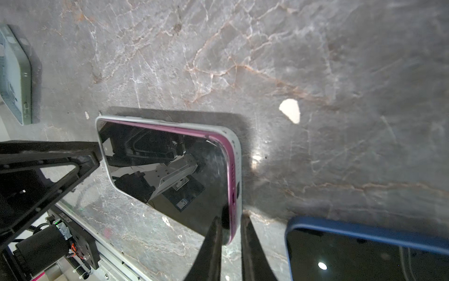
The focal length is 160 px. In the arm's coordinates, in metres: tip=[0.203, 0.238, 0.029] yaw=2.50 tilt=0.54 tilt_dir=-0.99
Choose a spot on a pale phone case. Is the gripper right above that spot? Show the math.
Pale phone case: at (239, 170)
Going straight down, the gripper lands at: (231, 221)
Error right in the picture ≈ 0.000 m
Error up in the picture ≈ 0.028 m
Picture right, in the arm's axes = (cos(yaw), sin(yaw)) = (cos(2.50), sin(2.50)) = (-0.801, 0.598)
Picture up, in the arm's axes = (-sin(yaw), cos(yaw)) = (-0.598, -0.801)
Move = error right × picture right + error up × picture up = 0.000 × (-0.801, 0.598) + 0.028 × (-0.598, -0.801) = (-0.017, -0.022) m
New position = tip + move = (0.203, 0.238) + (-0.017, -0.022) = (0.186, 0.216) m
Distance to move = √((-0.017)² + (-0.022)²) = 0.028 m
Lined up (within 0.02 m)? 0.028 ≥ 0.02, so no
